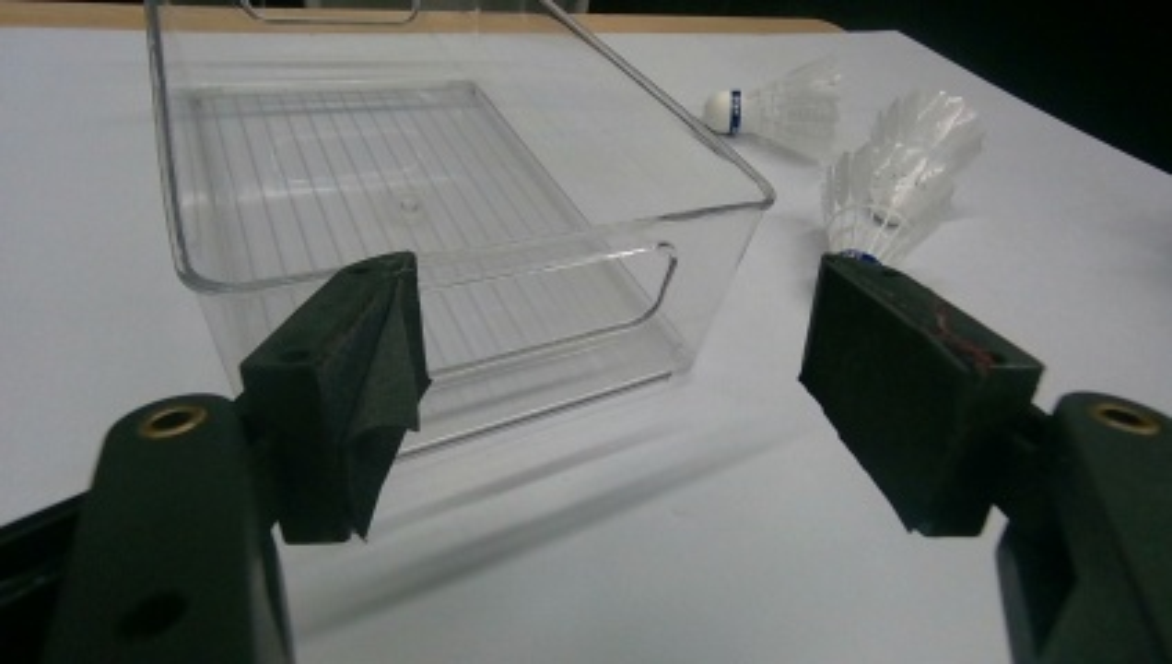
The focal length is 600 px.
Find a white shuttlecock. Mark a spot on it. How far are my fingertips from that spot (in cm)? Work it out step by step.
Where the fingertips would meet: pixel (613, 306), depth ≈ 10.8 cm
White shuttlecock: pixel (783, 112), depth ≈ 36.3 cm
Ahead = object depth - fingertip depth = 36.3 - 10.8 = 25.5 cm
Right of the fingertips ≈ 11.5 cm
Down from the fingertips ≈ -12.9 cm
Straight-line distance = sqrt(ahead^2 + right^2 + down^2) = sqrt(25.5^2 + 11.5^2 + (-12.9)^2) = 30.8 cm
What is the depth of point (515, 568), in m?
0.165
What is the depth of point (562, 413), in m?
0.206
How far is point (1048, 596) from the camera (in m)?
0.064
